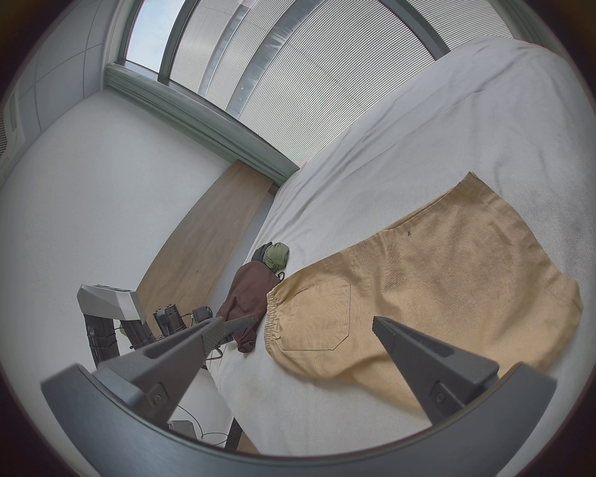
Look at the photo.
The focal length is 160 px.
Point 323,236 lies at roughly 43 centimetres from the camera.
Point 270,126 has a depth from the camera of 112 centimetres.
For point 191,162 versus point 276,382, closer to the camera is point 276,382.
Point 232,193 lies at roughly 116 centimetres from the camera.
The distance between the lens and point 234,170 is 124 centimetres.
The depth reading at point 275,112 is 102 centimetres.
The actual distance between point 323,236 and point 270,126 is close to 116 centimetres.
